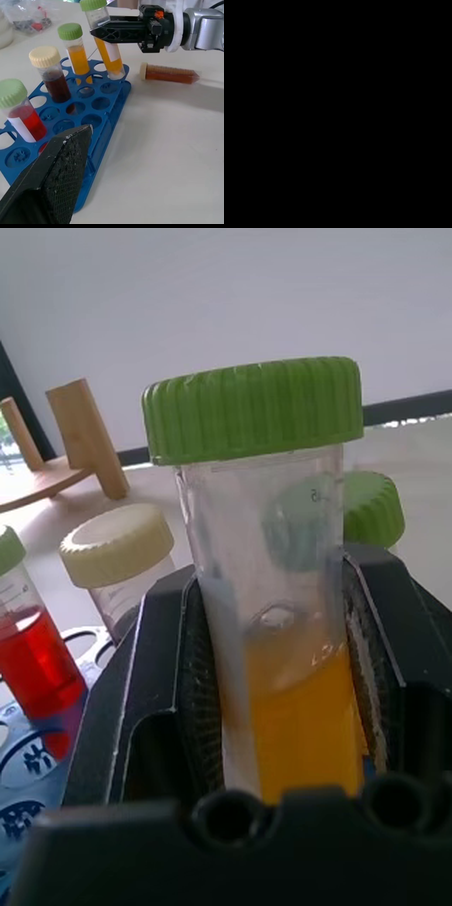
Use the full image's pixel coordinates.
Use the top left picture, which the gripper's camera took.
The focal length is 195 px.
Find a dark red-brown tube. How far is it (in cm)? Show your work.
Location: (169, 73)
Edge pixels: (140, 70), (198, 79)
Size in the image = sqrt((198 - 140)^2 + (79 - 70)^2) = 59 px
Real size ≈ 11.1 cm
Depth = focal length * real size / size in the image = 195 * 11.1 / 59 = 36.7 cm
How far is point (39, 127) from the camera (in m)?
0.23
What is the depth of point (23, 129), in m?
0.22
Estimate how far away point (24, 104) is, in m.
0.21
